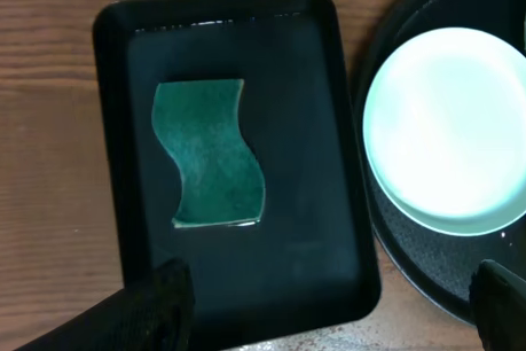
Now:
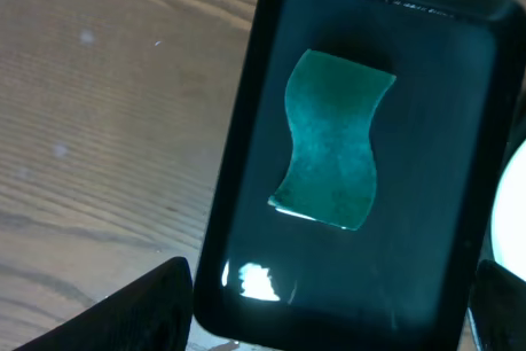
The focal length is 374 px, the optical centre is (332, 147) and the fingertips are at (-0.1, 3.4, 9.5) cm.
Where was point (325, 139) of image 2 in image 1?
[201, 153]
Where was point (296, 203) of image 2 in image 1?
[197, 216]
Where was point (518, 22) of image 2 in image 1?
[320, 3]
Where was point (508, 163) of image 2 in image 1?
[363, 115]
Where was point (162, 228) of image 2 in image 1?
[88, 296]
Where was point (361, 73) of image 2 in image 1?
[211, 87]
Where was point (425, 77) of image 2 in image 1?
[270, 71]
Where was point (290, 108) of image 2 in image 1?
[163, 139]
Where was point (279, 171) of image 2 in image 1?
[176, 196]
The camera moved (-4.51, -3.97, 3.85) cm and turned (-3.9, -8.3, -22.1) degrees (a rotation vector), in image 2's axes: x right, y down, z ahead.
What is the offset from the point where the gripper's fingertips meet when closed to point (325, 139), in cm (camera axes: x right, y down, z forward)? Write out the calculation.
Same point in image 1: (201, 153)
Lens distortion: small
Without the rotation = (201, 153) rotated by (3.9, 8.3, 22.1) degrees = (269, 90)
Shift in x = 269 - 325 = -56 px
Pixels from centre = 269 - 332 = -63 px
Depth = (focal length * move right - pixels from centre * move ahead) / shift = (374 * (-4.51) - (-63) * 3.85) / (-56) = (-1686.74 - (-242.55)) / (-56) = -1444.19 / (-56) = 25.8 cm
Right of the camera = (x - centre x) * depth / focal length = (325 - 332) * 25.8 / 374 = -0.5 cm
Down from the camera = (y - centre y) * depth / focal length = (139 - 147) * 25.8 / 374 = -0.6 cm
From the fingertips = (right, down, depth) - fingertips = (-0.5, -0.6, 25.8) - (-0.1, 3.4, 9.5) = (-0.4, -4.0, 16.3) cm
If I closed now, would that point be between the fingertips? no
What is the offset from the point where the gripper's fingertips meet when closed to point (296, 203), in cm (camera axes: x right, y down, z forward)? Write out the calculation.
Same point in image 1: (197, 216)
Lens distortion: small
Without the rotation = (197, 216) rotated by (3.9, 8.3, 22.1) degrees = (245, 145)
Shift in y = 145 - 203 = -58 px
Pixels from centre = 145 - 147 = -2 px
Depth = (focal length * move down - pixels from centre * move ahead) / shift = (374 * (-3.97) - (-2) * 3.85) / (-58) = (-1484.78 - (-7.7)) / (-58) = -1477.08 / (-58) = 25.5 cm
Right of the camera = (x - centre x) * depth / focal length = (296 - 332) * 25.5 / 374 = -2.5 cm
Down from the camera = (y - centre y) * depth / focal length = (203 - 147) * 25.5 / 374 = 3.8 cm
From the fingertips = (right, down, depth) - fingertips = (-2.5, 3.8, 25.5) - (-0.1, 3.4, 9.5) = (-2.4, 0.4, 16.0) cm
If I closed now, would that point be between the fingertips? no
